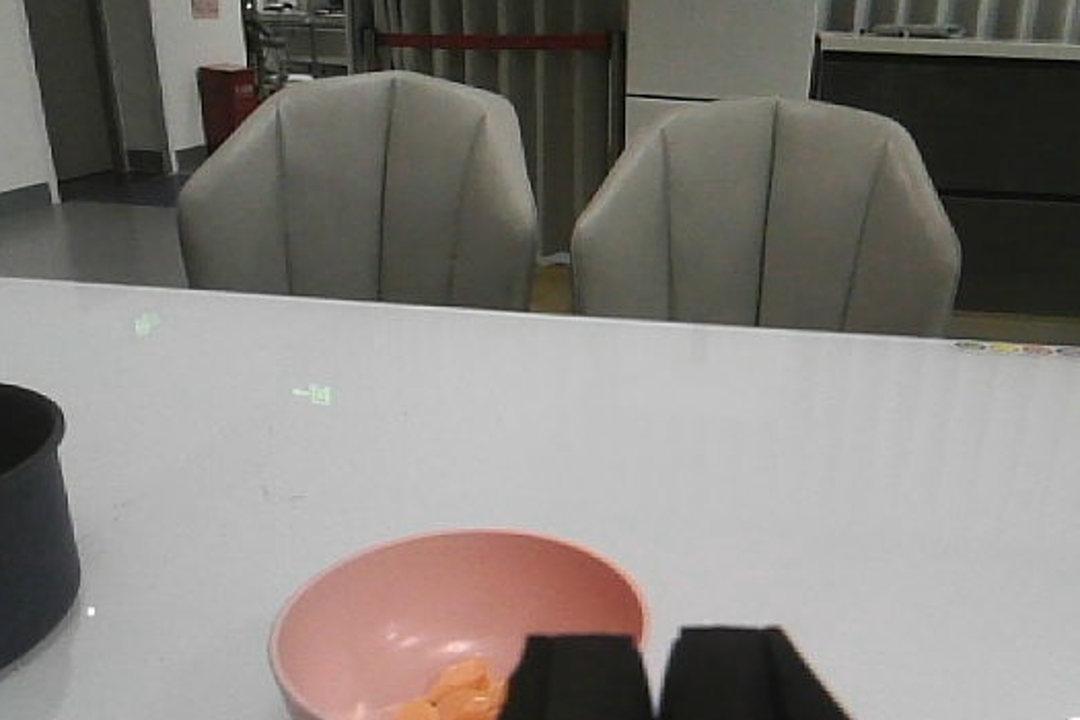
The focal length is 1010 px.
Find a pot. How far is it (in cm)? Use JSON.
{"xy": [27, 537], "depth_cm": 42.2}
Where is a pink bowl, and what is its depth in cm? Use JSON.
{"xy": [406, 607], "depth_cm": 42.1}
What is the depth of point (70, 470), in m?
0.61
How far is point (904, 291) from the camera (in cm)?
125.3
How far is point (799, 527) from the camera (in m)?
0.57
